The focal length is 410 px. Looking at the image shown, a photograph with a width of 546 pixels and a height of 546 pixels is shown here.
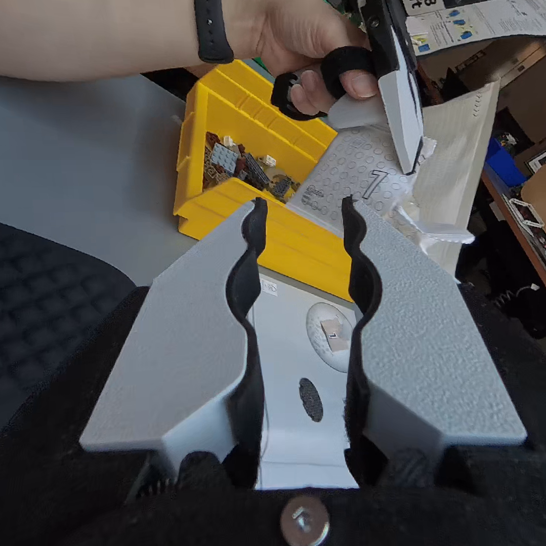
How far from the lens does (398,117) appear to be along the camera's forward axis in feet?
0.79

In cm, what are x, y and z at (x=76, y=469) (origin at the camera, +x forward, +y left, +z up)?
(6.5, 2.8, -2.8)

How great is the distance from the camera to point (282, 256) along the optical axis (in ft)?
1.48

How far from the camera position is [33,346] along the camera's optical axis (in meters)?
0.27

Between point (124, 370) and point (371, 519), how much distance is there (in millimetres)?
49

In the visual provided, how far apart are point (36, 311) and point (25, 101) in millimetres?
213

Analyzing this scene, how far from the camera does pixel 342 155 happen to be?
0.858 feet

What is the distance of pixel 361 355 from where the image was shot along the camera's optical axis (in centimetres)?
7.7

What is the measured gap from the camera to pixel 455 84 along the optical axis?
2.23 metres

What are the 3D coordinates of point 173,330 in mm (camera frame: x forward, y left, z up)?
(86, 19, -11)

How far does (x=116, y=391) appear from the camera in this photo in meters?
0.08

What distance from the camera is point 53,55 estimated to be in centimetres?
32.0

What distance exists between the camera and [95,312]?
0.30 metres

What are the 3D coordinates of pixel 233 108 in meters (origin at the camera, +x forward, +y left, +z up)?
(0.507, 0.046, 0.213)
